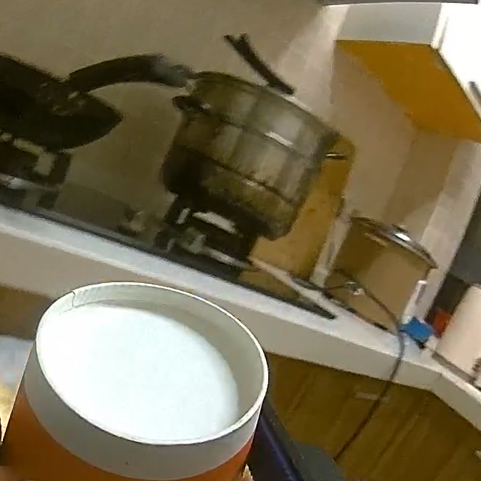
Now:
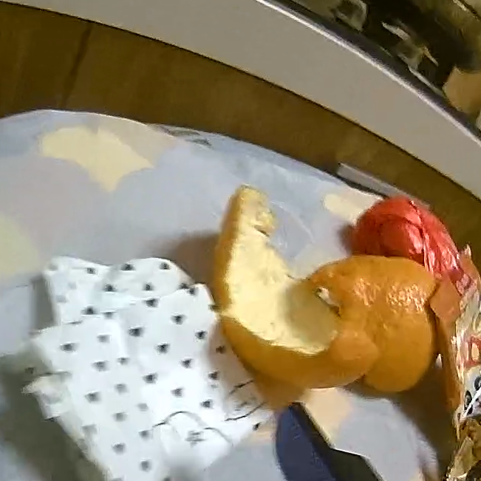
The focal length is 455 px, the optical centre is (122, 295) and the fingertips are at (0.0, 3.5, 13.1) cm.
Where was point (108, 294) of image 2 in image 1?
out of view
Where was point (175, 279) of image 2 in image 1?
out of view
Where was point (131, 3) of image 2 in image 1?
out of view
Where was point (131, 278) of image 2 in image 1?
out of view
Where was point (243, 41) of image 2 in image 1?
[13, 269]
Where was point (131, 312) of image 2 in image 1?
out of view
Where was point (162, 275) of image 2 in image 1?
out of view
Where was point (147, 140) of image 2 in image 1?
out of view
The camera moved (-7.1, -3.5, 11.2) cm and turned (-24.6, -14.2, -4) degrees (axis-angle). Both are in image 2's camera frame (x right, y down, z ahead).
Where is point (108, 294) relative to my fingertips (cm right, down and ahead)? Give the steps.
In image 1: out of view, so can't triangulate
Depth by eye ≈ 15.6 cm
Right of the camera = (x − centre x) × depth / focal length = (108 − 122) × 15.6 / 455 = -0.5 cm
Down from the camera = (y − centre y) × depth / focal length = (294 − 295) × 15.6 / 455 = 0.0 cm
From the fingertips = (right, down, depth) − fingertips = (-0.5, 0.0, 15.6) − (0.0, 3.5, 13.1) = (-0.5, -3.5, 2.5) cm
Between the fingers? no
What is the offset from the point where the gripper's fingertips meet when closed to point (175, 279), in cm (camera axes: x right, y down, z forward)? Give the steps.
In image 1: out of view, so can't triangulate
Depth by eye ≈ 16.4 cm
Right of the camera = (x − centre x) × depth / focal length = (175 − 122) × 16.4 / 455 = 1.9 cm
Down from the camera = (y − centre y) × depth / focal length = (279 − 295) × 16.4 / 455 = -0.6 cm
From the fingertips = (right, down, depth) − fingertips = (1.9, -0.6, 16.4) − (0.0, 3.5, 13.1) = (1.9, -4.1, 3.3) cm
Between the fingers? no
